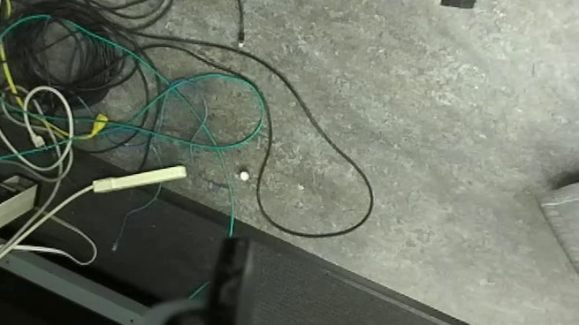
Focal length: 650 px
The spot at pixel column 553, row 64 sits 1.49 m from the camera.
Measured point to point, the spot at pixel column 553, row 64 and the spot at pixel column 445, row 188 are 0.39 m apart.
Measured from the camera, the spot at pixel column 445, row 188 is 1.64 m away.
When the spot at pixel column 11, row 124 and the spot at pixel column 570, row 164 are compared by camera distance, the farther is the spot at pixel column 11, row 124.
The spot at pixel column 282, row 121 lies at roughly 1.71 m from the camera.
